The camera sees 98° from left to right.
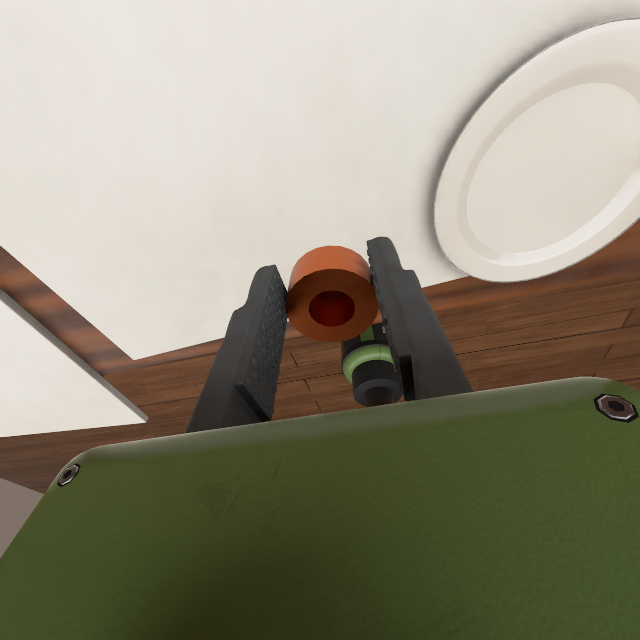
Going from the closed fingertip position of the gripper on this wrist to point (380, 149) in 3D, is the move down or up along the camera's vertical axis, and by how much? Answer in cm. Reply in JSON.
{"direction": "up", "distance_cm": 10.2}

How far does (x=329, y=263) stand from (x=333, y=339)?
0.138 feet

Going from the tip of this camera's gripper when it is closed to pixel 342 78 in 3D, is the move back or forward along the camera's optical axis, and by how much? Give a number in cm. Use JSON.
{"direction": "forward", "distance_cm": 4.4}

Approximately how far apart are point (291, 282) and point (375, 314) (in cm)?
4.3

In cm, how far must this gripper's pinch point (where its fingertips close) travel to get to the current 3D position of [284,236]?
13.2

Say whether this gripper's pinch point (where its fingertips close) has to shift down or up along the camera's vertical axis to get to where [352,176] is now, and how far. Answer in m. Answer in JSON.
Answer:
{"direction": "up", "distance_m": 0.087}

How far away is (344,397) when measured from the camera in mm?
1770

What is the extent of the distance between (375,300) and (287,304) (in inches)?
1.61

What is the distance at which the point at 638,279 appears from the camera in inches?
45.94

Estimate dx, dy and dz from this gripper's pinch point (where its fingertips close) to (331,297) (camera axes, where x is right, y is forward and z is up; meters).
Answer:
(0.004, 0.010, -0.018)

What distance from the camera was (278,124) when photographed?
0.669 feet

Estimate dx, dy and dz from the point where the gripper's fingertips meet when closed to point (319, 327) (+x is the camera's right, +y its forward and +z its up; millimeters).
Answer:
(-3, -5, -34)

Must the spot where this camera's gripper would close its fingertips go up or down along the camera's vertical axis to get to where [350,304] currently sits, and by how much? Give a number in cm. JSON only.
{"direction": "down", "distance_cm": 2.3}

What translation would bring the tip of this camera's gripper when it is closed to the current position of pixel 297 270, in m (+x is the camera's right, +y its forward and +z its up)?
(-0.013, -0.014, -0.007)

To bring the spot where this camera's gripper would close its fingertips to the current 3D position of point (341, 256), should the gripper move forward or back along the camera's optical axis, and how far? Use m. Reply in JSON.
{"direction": "back", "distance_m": 0.018}

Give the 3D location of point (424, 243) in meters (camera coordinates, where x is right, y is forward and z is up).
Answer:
(0.100, 0.263, 0.073)

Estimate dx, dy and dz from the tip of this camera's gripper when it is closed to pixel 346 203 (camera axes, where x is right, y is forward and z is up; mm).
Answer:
(20, 97, 71)

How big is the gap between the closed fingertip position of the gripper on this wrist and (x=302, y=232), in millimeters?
127

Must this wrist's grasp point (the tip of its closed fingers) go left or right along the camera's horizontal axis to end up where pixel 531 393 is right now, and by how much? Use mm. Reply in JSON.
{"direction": "right", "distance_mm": 30}

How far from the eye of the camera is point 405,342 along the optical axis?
73 millimetres
